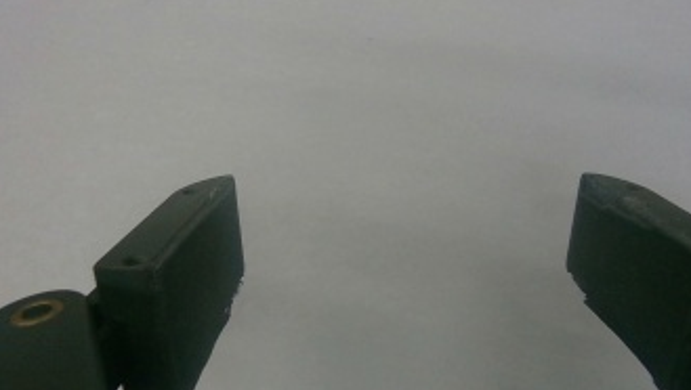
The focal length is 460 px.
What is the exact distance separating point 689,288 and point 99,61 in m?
0.189

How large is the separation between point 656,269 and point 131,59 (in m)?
0.174

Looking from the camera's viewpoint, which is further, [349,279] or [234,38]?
[234,38]

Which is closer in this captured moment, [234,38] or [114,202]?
[114,202]

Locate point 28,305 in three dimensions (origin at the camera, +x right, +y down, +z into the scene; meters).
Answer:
(-0.046, 0.016, 0.069)

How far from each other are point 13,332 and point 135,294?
0.050 feet

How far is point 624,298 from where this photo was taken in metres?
0.078

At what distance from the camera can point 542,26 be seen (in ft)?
0.519

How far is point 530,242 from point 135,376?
103 mm

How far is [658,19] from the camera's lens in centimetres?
15.4

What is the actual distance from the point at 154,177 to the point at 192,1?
0.248 ft

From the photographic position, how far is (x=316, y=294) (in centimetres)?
12.8

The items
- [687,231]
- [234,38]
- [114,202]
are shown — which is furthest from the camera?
[234,38]

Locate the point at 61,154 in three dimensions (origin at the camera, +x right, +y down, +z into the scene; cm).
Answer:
(-9.4, -1.4, 15.8)

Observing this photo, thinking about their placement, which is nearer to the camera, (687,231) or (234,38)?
(687,231)

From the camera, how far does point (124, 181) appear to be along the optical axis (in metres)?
0.150

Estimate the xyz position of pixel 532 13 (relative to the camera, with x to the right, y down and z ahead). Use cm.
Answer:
(6.7, -6.5, 16.1)

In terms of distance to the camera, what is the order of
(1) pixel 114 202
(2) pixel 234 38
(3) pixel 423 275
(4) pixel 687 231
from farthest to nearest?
(2) pixel 234 38, (1) pixel 114 202, (3) pixel 423 275, (4) pixel 687 231

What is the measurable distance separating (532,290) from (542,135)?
0.165 ft

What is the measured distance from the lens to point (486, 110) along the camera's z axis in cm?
14.7

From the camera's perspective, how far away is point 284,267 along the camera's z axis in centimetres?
13.3

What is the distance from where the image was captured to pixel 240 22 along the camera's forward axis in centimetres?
17.4

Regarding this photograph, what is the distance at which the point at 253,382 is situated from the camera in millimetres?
121
